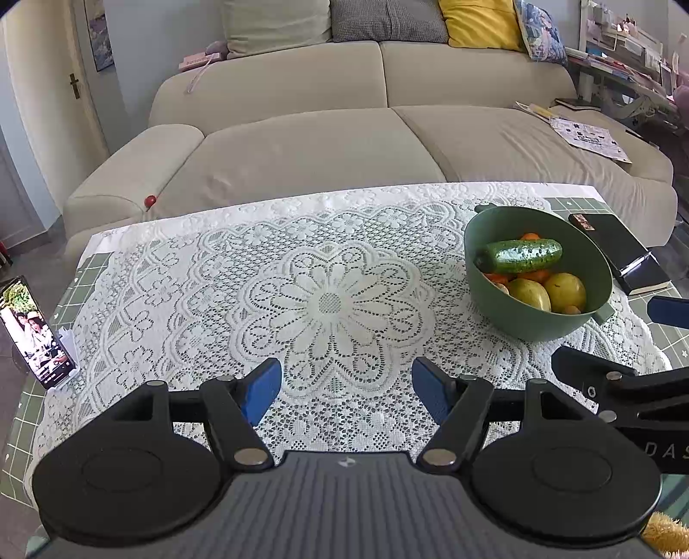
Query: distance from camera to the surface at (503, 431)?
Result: About 251 mm.
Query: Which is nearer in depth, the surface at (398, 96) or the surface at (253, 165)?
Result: The surface at (253, 165).
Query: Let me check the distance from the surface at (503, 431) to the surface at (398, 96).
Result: About 1219 mm.
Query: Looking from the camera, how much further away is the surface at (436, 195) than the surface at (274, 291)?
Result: About 147 mm.
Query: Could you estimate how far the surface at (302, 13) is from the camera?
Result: About 923 mm.
